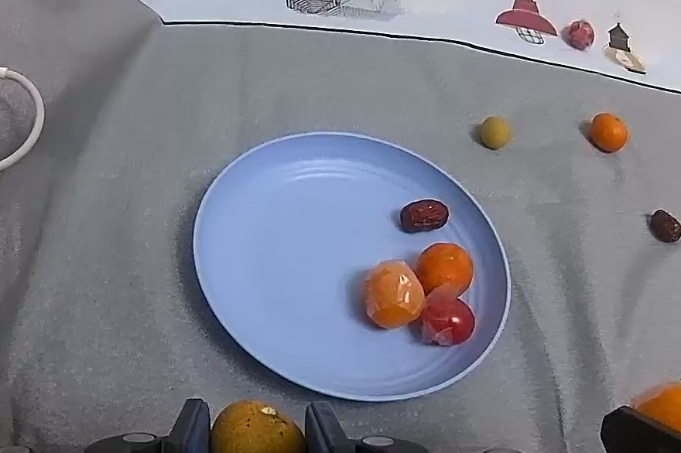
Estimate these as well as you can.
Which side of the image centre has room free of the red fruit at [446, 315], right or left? Left
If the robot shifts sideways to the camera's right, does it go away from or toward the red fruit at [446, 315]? Toward
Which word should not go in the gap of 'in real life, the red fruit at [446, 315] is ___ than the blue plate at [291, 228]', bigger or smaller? Bigger
